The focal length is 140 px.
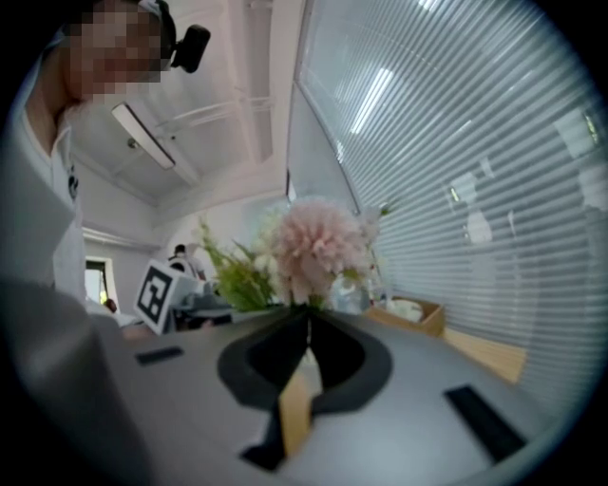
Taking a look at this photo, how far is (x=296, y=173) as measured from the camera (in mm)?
1514

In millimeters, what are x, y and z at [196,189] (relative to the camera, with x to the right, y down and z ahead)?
(-2546, -1180, 2682)

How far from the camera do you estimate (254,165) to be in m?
2.974

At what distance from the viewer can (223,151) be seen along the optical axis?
244.6 cm

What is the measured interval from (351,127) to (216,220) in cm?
291.1

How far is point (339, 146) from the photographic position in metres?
0.644

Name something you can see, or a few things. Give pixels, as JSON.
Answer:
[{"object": "pink flower", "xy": [313, 249]}]

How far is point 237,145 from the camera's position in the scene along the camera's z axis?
2.475 metres

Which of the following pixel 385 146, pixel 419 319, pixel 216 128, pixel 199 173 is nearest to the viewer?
pixel 419 319

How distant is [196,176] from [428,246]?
3.902m

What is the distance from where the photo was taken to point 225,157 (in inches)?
103.15

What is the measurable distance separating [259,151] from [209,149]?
1.045 m

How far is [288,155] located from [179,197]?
113.89 inches

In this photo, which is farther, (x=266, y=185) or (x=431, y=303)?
(x=266, y=185)

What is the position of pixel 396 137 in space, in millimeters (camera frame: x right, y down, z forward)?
(274, -319, 339)

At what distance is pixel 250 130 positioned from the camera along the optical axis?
206.5cm

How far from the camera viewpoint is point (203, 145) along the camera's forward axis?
2072mm

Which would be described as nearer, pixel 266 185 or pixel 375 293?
pixel 375 293
